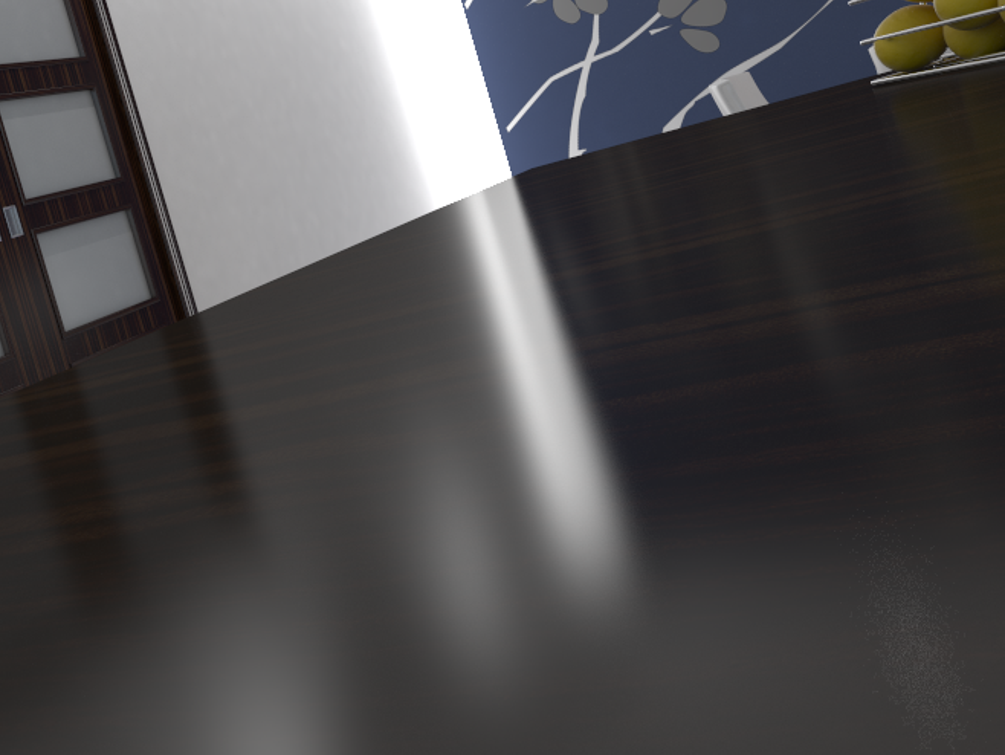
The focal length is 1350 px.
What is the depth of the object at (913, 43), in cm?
108.9
